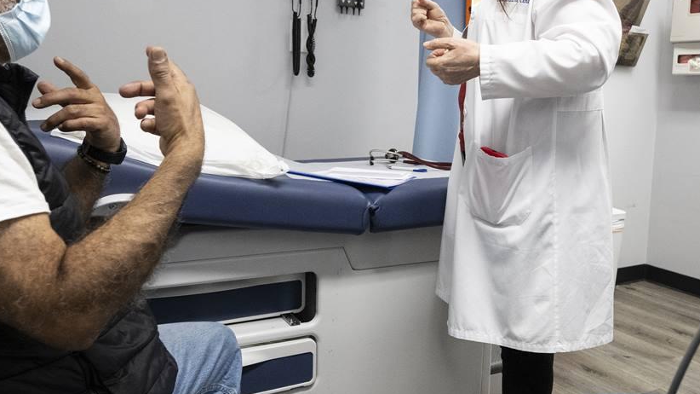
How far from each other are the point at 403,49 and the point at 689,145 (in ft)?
5.76

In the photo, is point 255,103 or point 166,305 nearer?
point 166,305

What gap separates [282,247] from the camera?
162cm

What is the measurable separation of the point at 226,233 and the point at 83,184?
0.34 metres

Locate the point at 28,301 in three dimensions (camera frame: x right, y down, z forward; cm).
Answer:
(-34, 11, 79)

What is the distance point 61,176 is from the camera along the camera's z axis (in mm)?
1024

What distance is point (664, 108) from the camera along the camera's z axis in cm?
380

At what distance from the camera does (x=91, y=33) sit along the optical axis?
240 cm

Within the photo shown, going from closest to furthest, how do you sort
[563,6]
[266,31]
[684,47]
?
[563,6], [266,31], [684,47]

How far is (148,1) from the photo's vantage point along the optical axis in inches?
97.2

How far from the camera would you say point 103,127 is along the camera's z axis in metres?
1.27

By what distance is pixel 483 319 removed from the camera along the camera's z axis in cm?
156

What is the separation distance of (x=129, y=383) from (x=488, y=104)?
96 centimetres

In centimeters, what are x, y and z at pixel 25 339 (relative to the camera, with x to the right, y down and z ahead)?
(-39, 17, 88)

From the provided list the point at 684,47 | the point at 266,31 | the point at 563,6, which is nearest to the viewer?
the point at 563,6

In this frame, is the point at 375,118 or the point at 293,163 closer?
the point at 293,163

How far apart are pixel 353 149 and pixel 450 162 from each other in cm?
60

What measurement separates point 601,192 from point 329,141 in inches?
59.2

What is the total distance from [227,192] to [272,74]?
51.3 inches

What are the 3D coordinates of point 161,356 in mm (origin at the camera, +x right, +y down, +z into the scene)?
(-281, 242, 1089)

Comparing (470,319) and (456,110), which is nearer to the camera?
(470,319)

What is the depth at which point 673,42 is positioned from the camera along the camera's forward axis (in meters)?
3.65

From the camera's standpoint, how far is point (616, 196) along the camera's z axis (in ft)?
12.4
